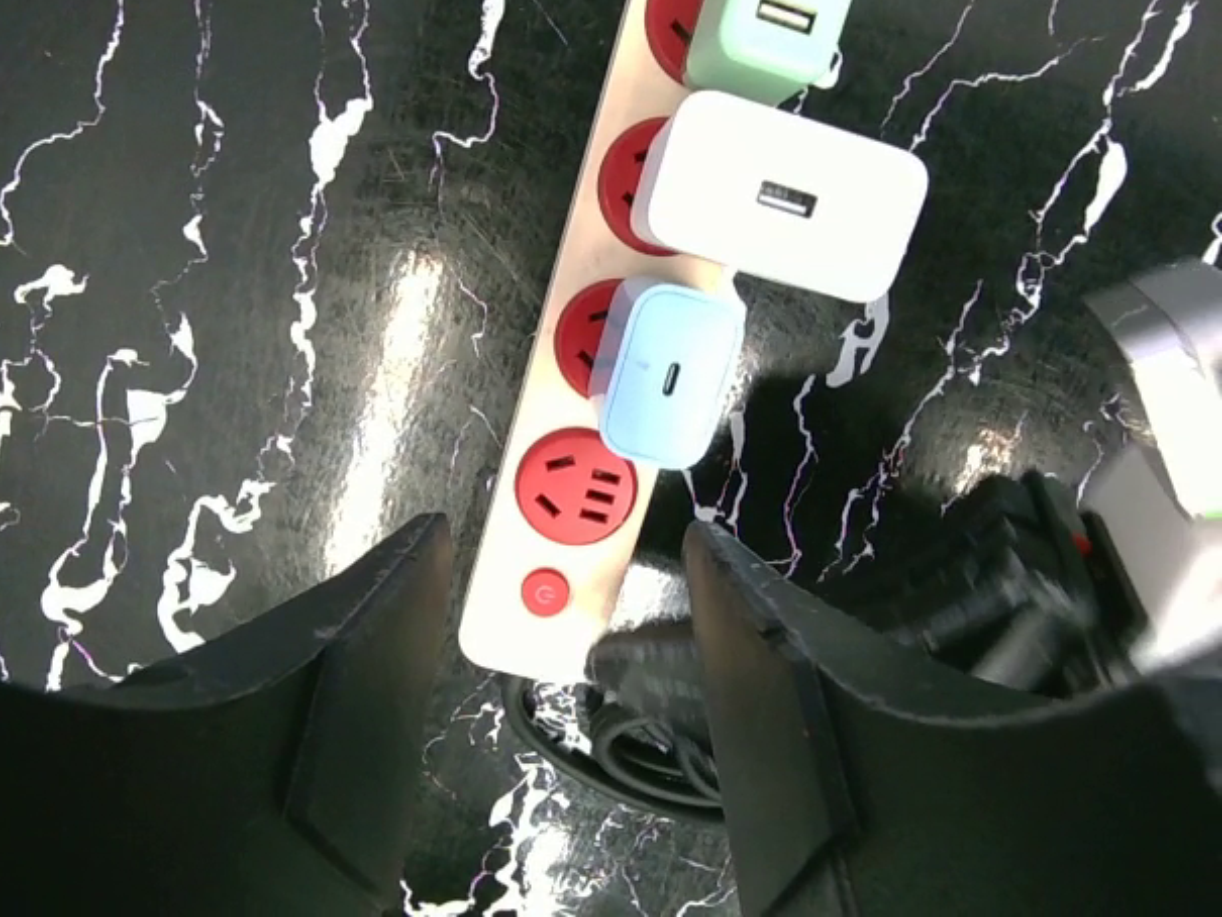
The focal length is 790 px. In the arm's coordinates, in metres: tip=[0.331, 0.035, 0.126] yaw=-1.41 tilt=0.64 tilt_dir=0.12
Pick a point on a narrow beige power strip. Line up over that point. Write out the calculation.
Narrow beige power strip: at (530, 556)
Spot straight below the gripper: (560, 441)
Gap right in the picture ≈ -0.009 m
Gap up in the picture ≈ -0.037 m
Picture right, in the arm's axes = (cos(yaw), sin(yaw)) = (cos(-1.41), sin(-1.41)) = (0.160, -0.987)
Picture up, in the arm's axes = (-sin(yaw), cos(yaw)) = (0.987, 0.160)
Move = gap right × picture right + gap up × picture up = -0.009 × (0.160, -0.987) + (-0.037) × (0.987, 0.160) = (-0.038, 0.003) m
Goal = tip + move = (0.331, 0.035) + (-0.038, 0.003) = (0.293, 0.038) m
Distance to move = √((-0.038)² + 0.003²) = 0.038 m
Lined up before the move (within 0.02 m)? 0.038 ≥ 0.02, so no
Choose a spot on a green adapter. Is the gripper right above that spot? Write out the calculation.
Green adapter: at (788, 9)
Spot straight below the gripper: (560, 441)
Gap right in the picture ≈ 0.045 m
Gap up in the picture ≈ 0.105 m
Picture right, in the arm's axes = (cos(yaw), sin(yaw)) = (cos(-1.41), sin(-1.41)) = (0.160, -0.987)
Picture up, in the arm's axes = (-sin(yaw), cos(yaw)) = (0.987, 0.160)
Move = gap right × picture right + gap up × picture up = 0.045 × (0.160, -0.987) + 0.105 × (0.987, 0.160) = (0.111, -0.028) m
Goal = tip + move = (0.331, 0.035) + (0.111, -0.028) = (0.442, 0.007) m
Distance to move = √(0.111² + (-0.028)²) = 0.114 m
Lined up (within 0.02 m)? 0.114 ≥ 0.02, so no
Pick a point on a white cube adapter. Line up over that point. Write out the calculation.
White cube adapter: at (788, 198)
Spot straight below the gripper: (560, 441)
Gap right in the picture ≈ 0.045 m
Gap up in the picture ≈ 0.066 m
Picture right, in the arm's axes = (cos(yaw), sin(yaw)) = (cos(-1.41), sin(-1.41)) = (0.160, -0.987)
Picture up, in the arm's axes = (-sin(yaw), cos(yaw)) = (0.987, 0.160)
Move = gap right × picture right + gap up × picture up = 0.045 × (0.160, -0.987) + 0.066 × (0.987, 0.160) = (0.072, -0.034) m
Goal = tip + move = (0.331, 0.035) + (0.072, -0.034) = (0.403, 0.001) m
Distance to move = √(0.072² + (-0.034)²) = 0.080 m
Lined up before the move (within 0.02 m)? 0.080 ≥ 0.02, so no
